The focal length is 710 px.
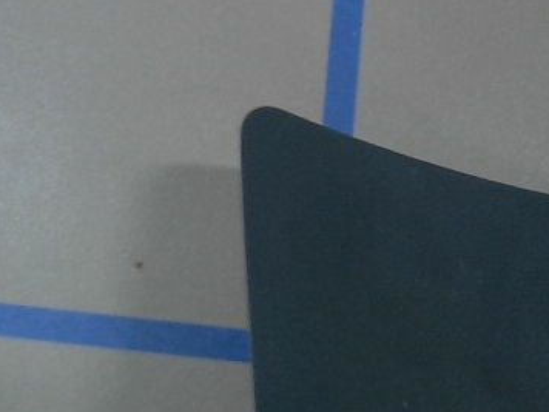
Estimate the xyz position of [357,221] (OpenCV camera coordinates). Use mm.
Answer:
(25, 5, 214)

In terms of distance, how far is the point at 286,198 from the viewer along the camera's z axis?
0.215 metres

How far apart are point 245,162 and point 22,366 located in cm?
9.1

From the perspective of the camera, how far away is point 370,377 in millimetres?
201

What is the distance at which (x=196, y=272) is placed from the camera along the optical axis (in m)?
0.214

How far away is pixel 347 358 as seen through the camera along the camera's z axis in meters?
0.202

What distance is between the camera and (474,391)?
20.7 centimetres

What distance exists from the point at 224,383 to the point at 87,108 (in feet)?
0.308

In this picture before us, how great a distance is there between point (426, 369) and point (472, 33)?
0.346 ft

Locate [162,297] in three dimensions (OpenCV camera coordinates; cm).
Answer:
(-3.4, 2.8, 21.3)

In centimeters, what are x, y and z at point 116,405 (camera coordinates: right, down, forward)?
(-4.7, 5.9, 20.9)

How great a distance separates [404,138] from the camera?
22.3cm

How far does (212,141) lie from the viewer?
0.220 meters

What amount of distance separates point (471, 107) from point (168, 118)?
0.094 metres

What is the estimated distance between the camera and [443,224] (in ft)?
0.711

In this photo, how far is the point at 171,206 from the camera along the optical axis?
21.6 cm

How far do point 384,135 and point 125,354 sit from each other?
103 mm

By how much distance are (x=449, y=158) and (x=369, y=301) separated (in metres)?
0.052
